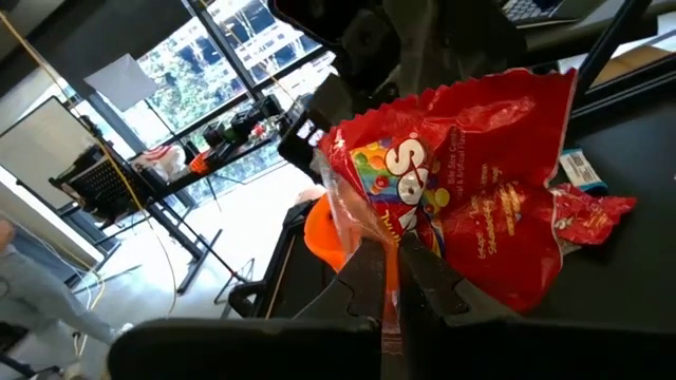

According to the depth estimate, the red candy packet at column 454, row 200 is 0.4 ft from the camera.
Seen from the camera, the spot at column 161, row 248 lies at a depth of 11.8 ft.
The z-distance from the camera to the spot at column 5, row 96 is 11.2 ft.
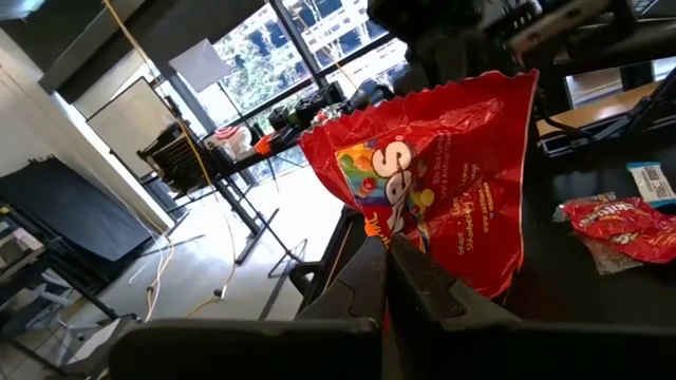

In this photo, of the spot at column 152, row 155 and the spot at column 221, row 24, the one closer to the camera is the spot at column 152, row 155.
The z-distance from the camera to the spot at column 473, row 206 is 0.4 ft.
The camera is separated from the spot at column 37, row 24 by 12.0 ft.
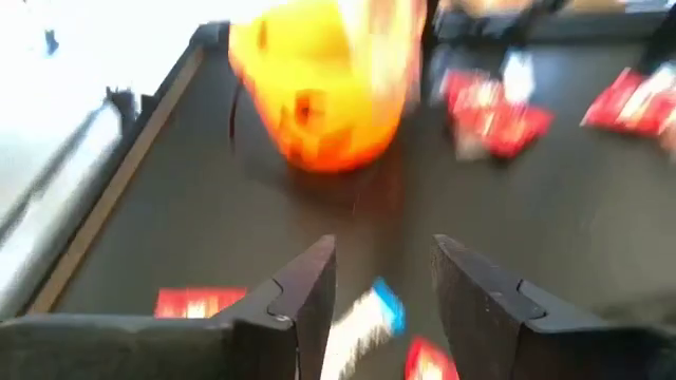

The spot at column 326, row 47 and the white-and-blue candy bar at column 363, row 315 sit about 1.0 ft from each other.
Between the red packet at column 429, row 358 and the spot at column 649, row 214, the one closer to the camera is the red packet at column 429, row 358.
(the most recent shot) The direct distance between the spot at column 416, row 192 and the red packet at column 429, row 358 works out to 0.5 ft.
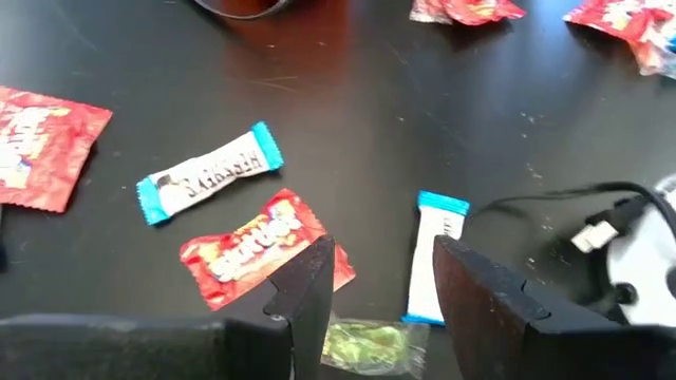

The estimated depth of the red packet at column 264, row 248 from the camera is 0.7 ft.
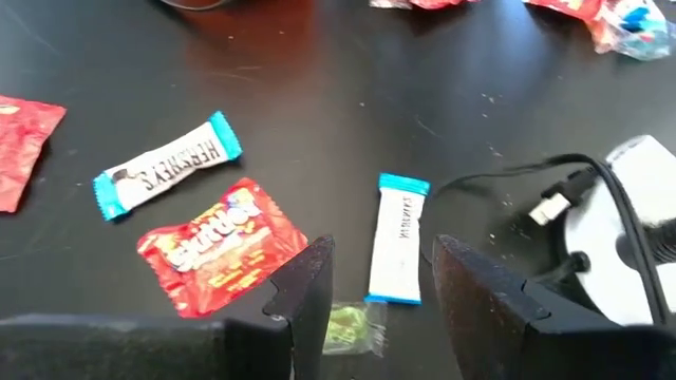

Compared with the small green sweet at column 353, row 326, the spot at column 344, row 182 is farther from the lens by 0.2 ft.
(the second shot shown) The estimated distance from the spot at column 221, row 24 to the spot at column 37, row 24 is 6.9 ft.
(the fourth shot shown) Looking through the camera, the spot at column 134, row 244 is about 0.7 ft away.
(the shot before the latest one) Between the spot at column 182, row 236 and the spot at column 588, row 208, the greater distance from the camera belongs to the spot at column 588, row 208.
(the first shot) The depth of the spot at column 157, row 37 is 10.3 ft.
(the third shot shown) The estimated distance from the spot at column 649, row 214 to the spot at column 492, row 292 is 1.2 ft.
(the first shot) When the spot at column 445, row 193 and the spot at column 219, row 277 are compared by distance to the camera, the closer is the spot at column 445, row 193.
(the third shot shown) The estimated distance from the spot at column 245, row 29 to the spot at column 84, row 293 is 1.0 ft.
